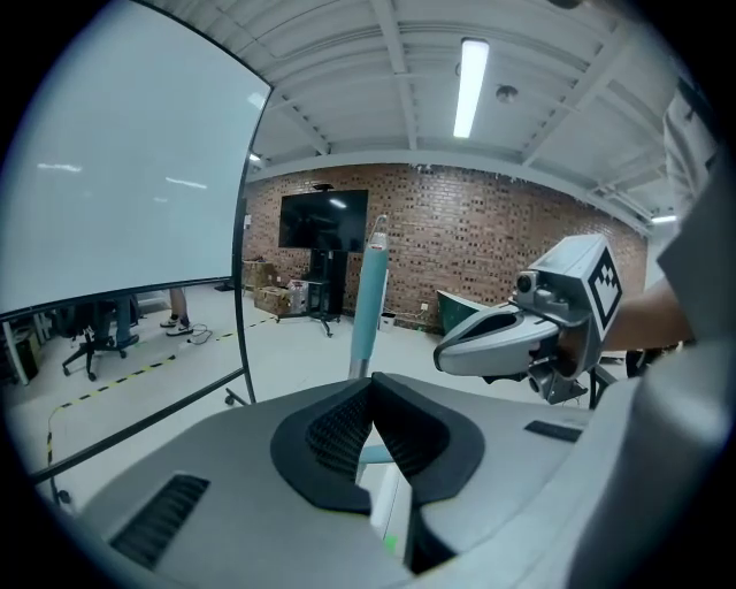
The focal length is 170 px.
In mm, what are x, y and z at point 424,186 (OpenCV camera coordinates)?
(790, -1503, 2219)

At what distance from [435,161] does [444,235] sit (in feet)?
3.706

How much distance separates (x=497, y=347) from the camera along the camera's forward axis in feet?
0.342

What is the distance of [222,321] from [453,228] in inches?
130.42

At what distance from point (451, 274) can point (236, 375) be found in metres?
2.487

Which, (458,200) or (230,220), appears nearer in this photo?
(230,220)

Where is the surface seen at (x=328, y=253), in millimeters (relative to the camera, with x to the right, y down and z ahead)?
(-542, -495, 2208)

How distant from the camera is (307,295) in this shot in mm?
2386

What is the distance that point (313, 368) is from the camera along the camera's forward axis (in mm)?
1373

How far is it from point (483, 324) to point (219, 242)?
0.774 meters

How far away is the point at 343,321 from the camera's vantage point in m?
2.522

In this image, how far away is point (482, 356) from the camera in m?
0.108

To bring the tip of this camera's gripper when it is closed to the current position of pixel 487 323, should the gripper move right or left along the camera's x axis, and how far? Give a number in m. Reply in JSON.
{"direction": "right", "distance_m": 0.112}

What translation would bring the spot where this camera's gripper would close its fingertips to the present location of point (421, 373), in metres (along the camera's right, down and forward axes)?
(0.473, 0.711, 1.389)

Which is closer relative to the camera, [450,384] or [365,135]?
[450,384]

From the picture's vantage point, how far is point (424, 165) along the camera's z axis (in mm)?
2164

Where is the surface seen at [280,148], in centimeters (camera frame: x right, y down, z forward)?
(-168.1, -267.3, 249.9)

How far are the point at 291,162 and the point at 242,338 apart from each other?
3.484 metres

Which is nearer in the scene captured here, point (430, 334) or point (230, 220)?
point (230, 220)

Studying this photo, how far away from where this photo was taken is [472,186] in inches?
80.10

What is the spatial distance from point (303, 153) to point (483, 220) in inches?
129.72

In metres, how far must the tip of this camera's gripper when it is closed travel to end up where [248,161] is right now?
0.851

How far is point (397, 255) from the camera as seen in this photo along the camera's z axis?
247.5cm

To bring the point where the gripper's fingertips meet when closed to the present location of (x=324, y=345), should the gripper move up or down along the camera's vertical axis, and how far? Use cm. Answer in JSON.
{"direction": "down", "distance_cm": 52.7}

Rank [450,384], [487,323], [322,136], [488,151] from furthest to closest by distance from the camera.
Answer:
1. [322,136]
2. [488,151]
3. [450,384]
4. [487,323]

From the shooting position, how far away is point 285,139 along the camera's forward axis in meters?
2.247

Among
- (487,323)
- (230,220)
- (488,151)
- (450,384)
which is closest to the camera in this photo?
(487,323)
